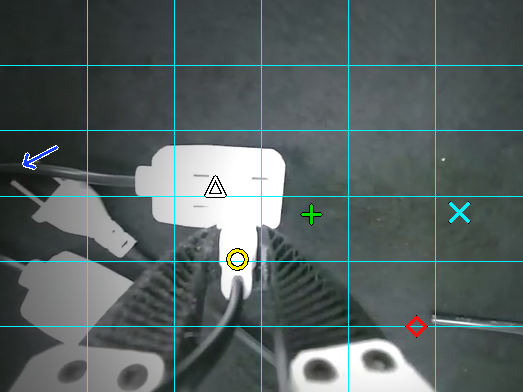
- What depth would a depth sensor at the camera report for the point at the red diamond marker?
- 6.9 inches
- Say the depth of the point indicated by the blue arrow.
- 6.0 inches
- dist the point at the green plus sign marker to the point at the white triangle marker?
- 1.8 inches
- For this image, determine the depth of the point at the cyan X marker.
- 6.4 inches
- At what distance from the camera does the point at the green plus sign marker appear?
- 6.4 inches
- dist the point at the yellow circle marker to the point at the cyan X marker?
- 4.1 inches
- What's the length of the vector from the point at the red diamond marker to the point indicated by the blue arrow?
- 7.4 inches
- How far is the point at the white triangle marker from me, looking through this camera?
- 5.5 inches
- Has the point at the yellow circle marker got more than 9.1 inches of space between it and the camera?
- No
